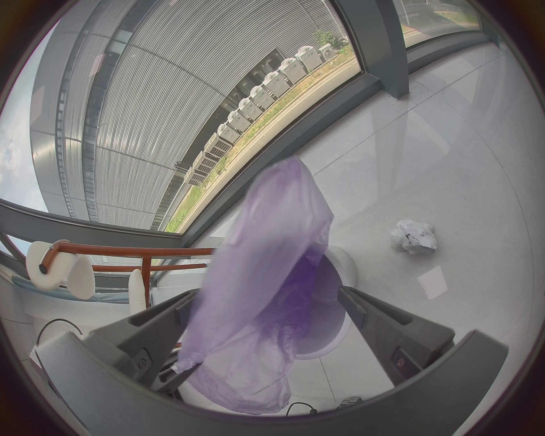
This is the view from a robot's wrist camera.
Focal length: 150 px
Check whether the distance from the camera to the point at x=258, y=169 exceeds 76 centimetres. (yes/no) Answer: no
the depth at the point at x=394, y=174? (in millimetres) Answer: approximately 317 millimetres
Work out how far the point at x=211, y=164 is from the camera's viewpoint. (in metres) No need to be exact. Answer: approximately 0.59 metres
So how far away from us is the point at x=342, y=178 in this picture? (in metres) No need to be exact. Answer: approximately 0.41 metres
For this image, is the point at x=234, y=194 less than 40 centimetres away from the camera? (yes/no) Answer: no
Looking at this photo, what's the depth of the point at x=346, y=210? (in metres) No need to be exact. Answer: approximately 0.39 metres
